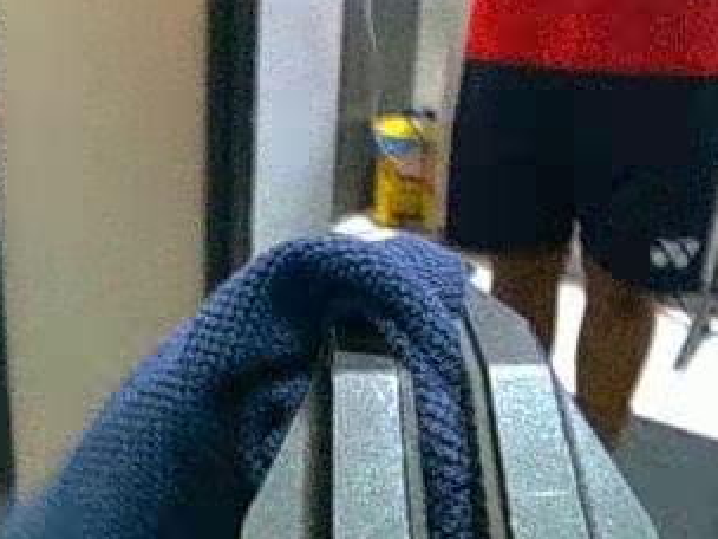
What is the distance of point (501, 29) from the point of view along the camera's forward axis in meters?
1.138

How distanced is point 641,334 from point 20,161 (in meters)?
0.842

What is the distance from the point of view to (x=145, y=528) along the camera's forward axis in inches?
4.02

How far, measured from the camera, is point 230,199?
1076 mm

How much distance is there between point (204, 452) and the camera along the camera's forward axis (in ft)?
0.325

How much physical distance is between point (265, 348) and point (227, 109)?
0.964m

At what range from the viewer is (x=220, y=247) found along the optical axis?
1096mm

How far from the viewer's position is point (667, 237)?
45.90 inches

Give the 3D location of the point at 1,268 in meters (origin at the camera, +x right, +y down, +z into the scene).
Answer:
(-0.331, -0.001, 0.866)

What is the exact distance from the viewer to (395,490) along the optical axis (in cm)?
7.6

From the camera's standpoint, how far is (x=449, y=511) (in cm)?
8.2

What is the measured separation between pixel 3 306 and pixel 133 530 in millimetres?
839

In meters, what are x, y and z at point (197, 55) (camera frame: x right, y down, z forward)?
(-0.172, -0.227, 0.989)

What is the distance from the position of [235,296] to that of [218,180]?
3.217 ft

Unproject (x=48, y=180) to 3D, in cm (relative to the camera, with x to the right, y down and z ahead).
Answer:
(-29.3, -8.3, 88.0)

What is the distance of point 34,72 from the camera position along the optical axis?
2.717 feet

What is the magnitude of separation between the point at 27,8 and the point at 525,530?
82.5 cm
